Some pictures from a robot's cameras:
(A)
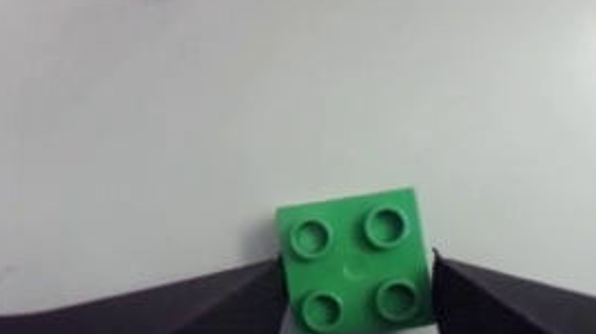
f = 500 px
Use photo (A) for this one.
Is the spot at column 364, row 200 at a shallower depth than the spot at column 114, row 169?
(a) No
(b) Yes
(b)
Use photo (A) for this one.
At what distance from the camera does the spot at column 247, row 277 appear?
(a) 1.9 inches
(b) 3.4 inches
(b)
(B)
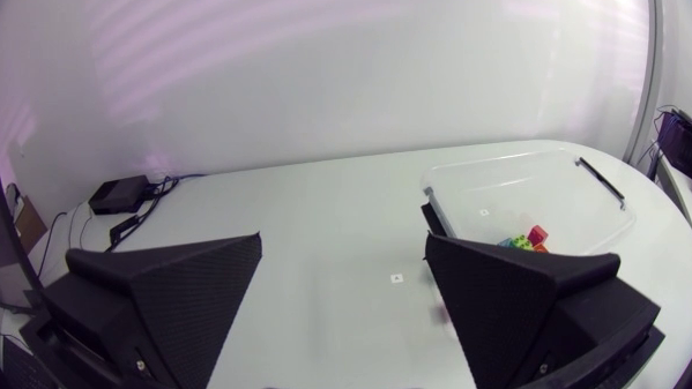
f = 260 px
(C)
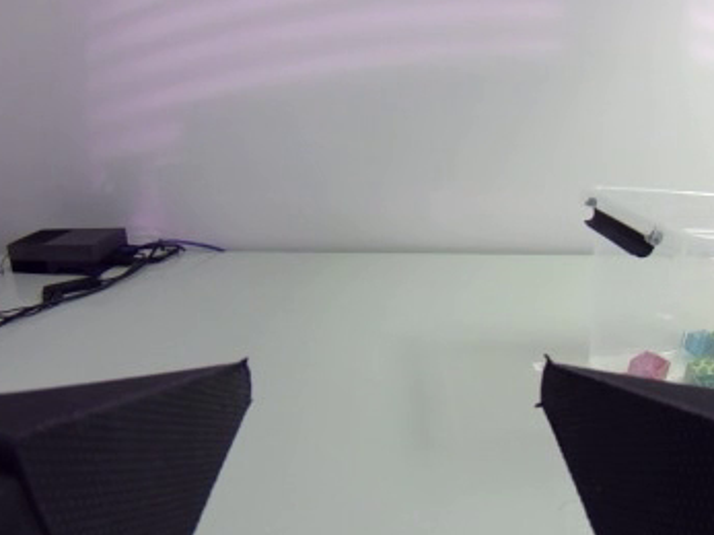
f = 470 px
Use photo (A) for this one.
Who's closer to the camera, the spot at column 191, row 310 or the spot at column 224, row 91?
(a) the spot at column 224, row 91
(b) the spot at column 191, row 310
(b)
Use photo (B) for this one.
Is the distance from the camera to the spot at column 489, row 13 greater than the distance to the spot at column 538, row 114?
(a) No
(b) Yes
(a)
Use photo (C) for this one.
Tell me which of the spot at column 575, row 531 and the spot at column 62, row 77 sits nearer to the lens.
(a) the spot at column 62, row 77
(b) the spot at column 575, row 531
(b)
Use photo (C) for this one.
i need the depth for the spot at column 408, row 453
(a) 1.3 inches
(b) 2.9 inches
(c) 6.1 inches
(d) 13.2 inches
(d)
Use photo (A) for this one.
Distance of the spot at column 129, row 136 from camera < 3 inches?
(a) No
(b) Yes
(a)
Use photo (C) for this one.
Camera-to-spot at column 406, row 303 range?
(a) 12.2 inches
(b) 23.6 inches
(b)
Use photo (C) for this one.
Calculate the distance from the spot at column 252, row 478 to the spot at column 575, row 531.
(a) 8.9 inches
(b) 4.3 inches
(a)
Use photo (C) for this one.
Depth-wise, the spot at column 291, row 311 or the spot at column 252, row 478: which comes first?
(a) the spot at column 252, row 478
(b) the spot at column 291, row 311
(a)
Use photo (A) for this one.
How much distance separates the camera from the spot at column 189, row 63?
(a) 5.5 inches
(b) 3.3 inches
(a)
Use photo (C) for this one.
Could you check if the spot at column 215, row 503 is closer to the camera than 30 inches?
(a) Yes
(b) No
(a)
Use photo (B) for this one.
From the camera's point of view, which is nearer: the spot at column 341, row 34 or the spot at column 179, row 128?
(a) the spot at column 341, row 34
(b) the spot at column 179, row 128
(a)
